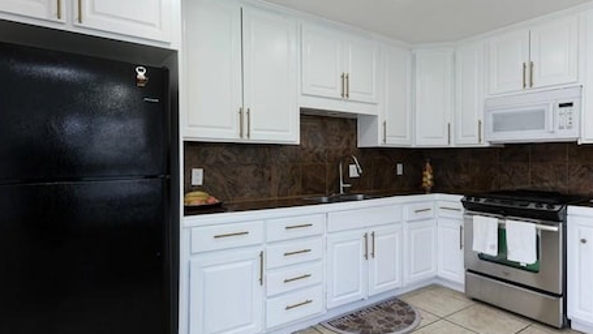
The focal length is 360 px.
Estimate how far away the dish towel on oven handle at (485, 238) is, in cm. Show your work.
Opposite edges: (485, 216), (485, 254)
Physical span: about 31.5 cm
Span in pixels = 254 - 216 = 38 px
Depth = focal length * physical span / span in pixels = 360 * 31.5 / 38 = 298.4 cm
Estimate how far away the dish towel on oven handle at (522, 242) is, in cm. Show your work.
Opposite edges: (521, 221), (521, 265)
Physical span: about 33.1 cm
Span in pixels = 265 - 221 = 44 px
Depth = focal length * physical span / span in pixels = 360 * 33.1 / 44 = 270.8 cm
